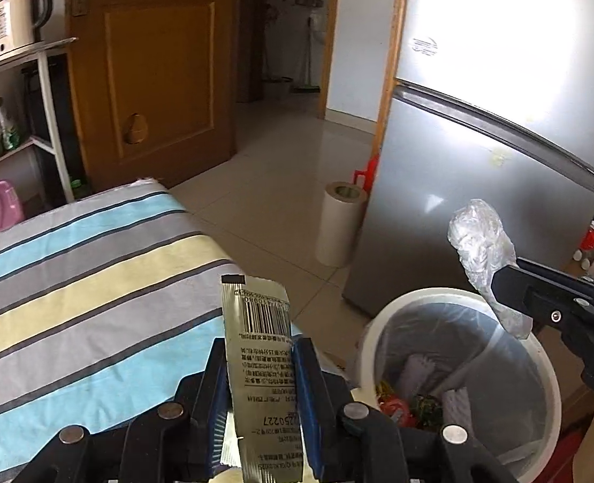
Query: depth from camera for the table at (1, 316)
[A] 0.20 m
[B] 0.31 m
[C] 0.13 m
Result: A
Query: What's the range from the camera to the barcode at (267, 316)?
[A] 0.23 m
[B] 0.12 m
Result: B
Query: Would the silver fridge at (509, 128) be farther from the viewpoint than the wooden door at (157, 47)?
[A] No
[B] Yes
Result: A
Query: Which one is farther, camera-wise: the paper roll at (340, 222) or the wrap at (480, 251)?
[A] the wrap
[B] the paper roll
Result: B
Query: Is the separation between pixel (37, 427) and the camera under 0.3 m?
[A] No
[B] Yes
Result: B
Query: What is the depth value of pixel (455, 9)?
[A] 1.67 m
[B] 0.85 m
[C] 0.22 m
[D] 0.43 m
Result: D
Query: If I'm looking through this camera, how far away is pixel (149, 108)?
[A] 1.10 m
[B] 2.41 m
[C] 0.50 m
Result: A
